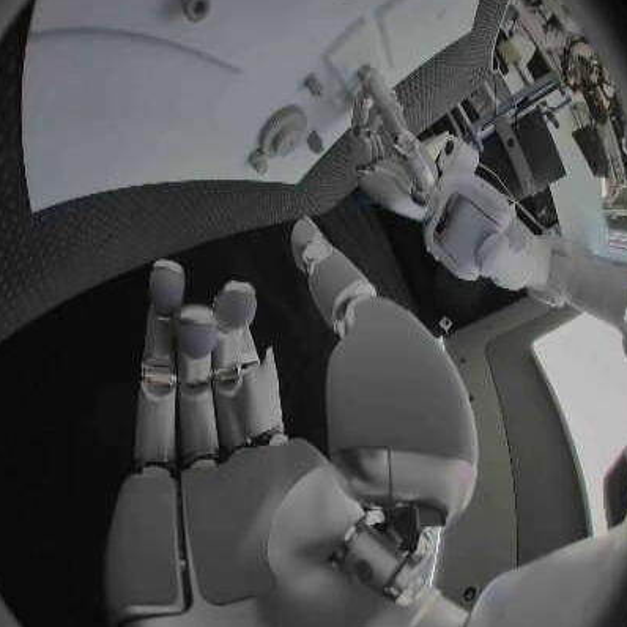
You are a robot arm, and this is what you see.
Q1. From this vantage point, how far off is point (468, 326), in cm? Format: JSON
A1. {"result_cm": 270.2}

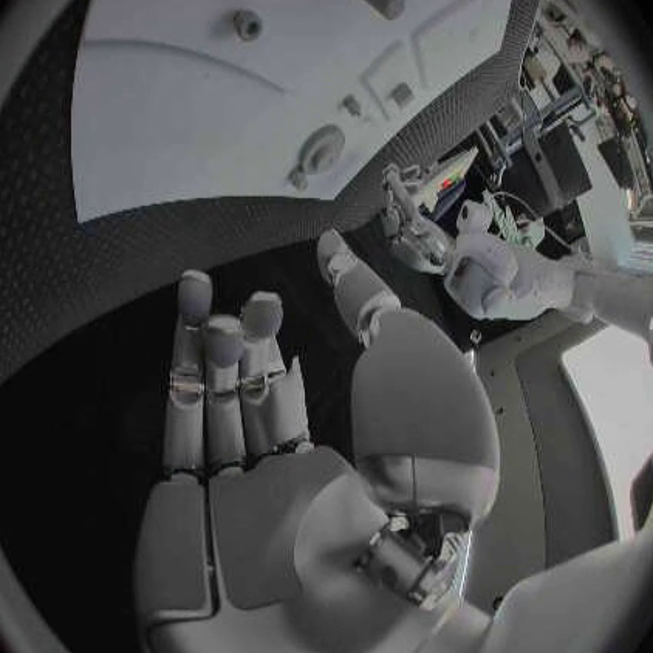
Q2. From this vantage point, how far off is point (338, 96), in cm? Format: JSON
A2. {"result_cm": 15.7}

